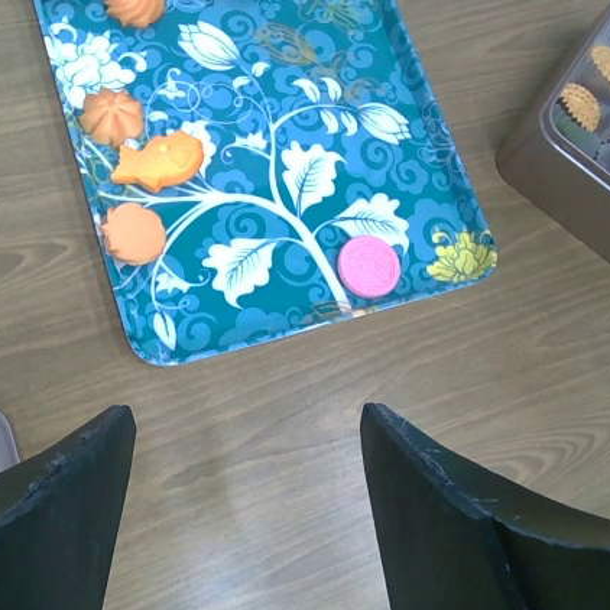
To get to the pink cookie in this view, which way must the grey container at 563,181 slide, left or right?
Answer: Left.
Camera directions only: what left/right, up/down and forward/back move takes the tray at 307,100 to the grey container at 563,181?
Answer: Right by 183 millimeters / down by 62 millimeters / back by 10 millimeters.
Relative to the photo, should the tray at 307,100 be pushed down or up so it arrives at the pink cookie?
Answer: Down.
